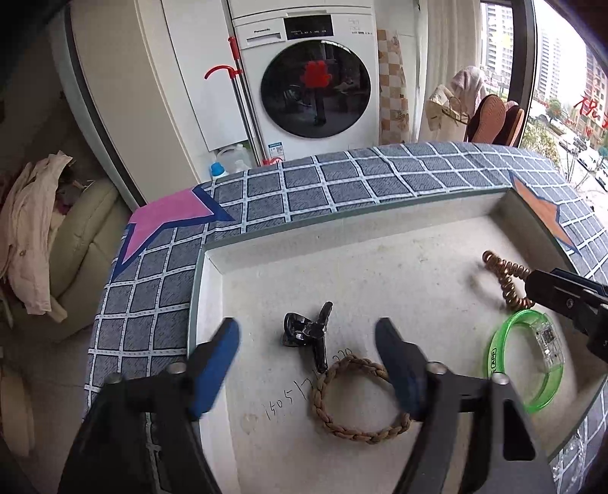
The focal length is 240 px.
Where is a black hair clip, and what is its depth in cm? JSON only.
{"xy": [308, 334], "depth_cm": 12.4}
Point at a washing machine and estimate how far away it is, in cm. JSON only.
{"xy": [315, 87], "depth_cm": 81.2}
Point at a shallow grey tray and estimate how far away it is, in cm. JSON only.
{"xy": [342, 224], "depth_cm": 16.5}
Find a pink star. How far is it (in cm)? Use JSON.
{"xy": [167, 217], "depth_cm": 24.9}
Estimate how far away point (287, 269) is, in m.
0.174
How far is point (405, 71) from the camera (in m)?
0.836
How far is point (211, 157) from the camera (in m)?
1.012
